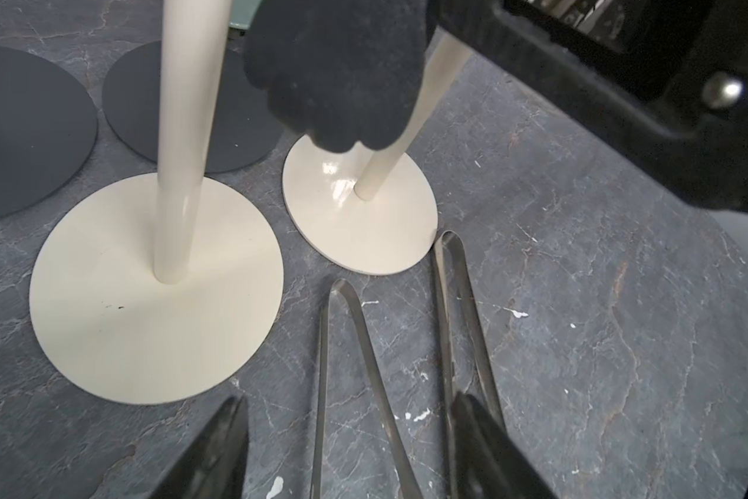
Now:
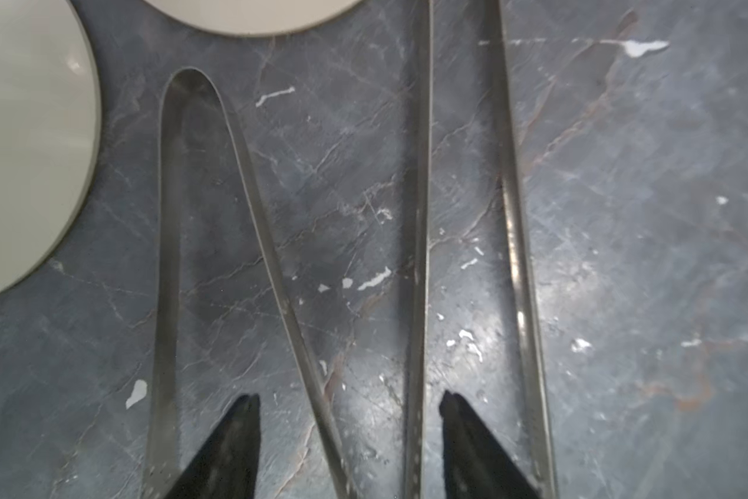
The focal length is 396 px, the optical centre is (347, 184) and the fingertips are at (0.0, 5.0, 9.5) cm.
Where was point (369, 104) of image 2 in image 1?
[413, 316]
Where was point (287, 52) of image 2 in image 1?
[375, 284]
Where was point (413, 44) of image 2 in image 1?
[430, 292]
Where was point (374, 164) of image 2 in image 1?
[417, 347]
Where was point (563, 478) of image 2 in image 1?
out of view
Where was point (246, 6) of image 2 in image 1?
[359, 258]
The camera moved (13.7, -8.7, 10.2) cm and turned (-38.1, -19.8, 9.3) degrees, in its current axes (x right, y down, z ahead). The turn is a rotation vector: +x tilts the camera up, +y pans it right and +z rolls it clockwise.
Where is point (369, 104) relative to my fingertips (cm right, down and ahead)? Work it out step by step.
Match in image 1: (413, 316)
Lens distortion: small
Without the rotation = (413, 316) rotated by (38.1, 19.8, -9.3) degrees = (577, 12)
Disparity in x = 577 - 369 = 208 px
Pixels from centre = 577 - 347 = 230 px
Depth = (focal length · move right - pixels from centre · move ahead) / disparity = (396 · 13.7 - 230 · 10.2) / 208 = (5425.2 - 2346) / 208 = 3079.2 / 208 = 14.8 cm
Right of the camera ≈ 0.8 cm
Down from the camera ≈ -2.8 cm
From the fingertips = (right, down, depth) - fingertips = (0.8, -2.8, 14.8) - (0.0, 5.0, 9.5) = (0.8, -7.8, 5.3) cm
Between the fingers? no
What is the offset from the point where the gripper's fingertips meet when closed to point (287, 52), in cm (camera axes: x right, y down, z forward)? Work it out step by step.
Match in image 1: (375, 284)
Lens distortion: small
Without the rotation = (375, 284) rotated by (38.1, 19.8, -9.3) degrees = (529, -18)
Disparity in x = 529 - 287 = 242 px
Pixels from centre = 529 - 347 = 182 px
Depth = (focal length · move right - pixels from centre · move ahead) / disparity = (396 · 13.7 - 182 · 10.2) / 242 = (5425.2 - 1856.4) / 242 = 3568.8 / 242 = 14.7 cm
Right of the camera ≈ -2.2 cm
Down from the camera ≈ -4.6 cm
From the fingertips = (right, down, depth) - fingertips = (-2.2, -4.6, 14.7) - (0.0, 5.0, 9.5) = (-2.2, -9.6, 5.2) cm
Between the fingers? no
